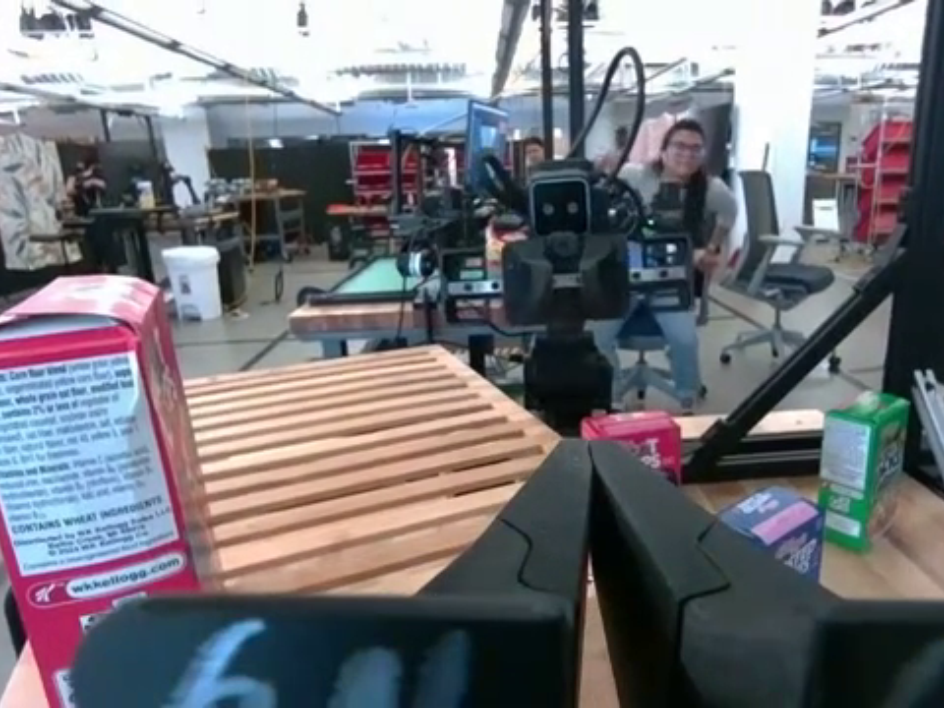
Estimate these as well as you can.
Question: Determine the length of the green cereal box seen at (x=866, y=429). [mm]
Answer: close to 135 mm

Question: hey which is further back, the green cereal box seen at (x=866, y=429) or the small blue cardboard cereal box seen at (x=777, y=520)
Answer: Looks like the green cereal box.

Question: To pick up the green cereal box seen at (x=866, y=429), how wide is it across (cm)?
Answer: Around 6.9 cm, I'd say.

